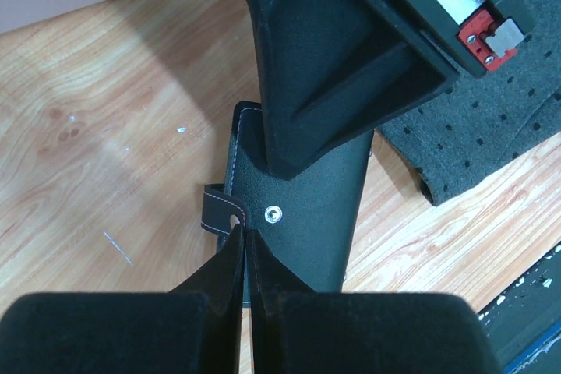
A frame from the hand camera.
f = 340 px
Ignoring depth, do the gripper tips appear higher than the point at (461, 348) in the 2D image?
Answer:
yes
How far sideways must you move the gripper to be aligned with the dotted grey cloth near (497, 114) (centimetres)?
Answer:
right 14.8
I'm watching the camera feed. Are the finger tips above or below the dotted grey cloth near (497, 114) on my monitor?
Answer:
below
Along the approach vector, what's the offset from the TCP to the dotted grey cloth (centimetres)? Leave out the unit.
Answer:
8.4
